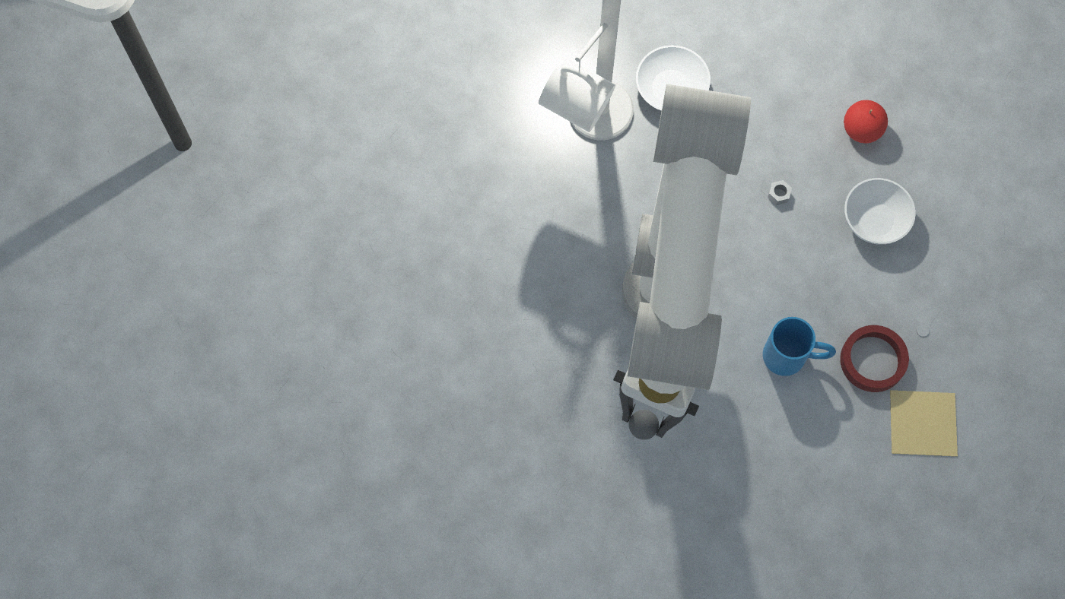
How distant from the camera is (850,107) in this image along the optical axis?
8.162 feet

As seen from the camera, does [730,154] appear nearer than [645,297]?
Yes

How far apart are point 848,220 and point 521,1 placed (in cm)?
64.5

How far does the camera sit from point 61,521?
2318mm

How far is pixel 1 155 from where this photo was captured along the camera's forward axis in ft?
8.22

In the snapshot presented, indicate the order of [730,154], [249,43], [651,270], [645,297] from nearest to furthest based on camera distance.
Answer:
[730,154]
[651,270]
[645,297]
[249,43]

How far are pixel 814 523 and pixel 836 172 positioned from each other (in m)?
0.56

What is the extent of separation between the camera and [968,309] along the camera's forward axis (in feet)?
7.96

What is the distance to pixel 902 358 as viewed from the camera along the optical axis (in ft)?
7.79

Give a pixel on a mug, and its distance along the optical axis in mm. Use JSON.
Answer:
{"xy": [576, 94], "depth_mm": 2256}

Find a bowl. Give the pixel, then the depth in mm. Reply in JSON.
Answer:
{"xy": [879, 210], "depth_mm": 2474}

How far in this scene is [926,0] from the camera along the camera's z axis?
2.60 meters

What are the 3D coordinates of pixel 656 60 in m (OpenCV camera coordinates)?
(0.200, -0.384, 2.542)

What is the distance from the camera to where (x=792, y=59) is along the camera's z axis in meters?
2.56

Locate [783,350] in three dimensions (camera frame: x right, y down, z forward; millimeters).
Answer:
(381, 78, 2400)

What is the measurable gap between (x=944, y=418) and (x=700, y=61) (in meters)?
0.68

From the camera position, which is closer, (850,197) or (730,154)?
(730,154)

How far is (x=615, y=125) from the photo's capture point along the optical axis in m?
2.51

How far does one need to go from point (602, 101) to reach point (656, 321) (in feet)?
1.83
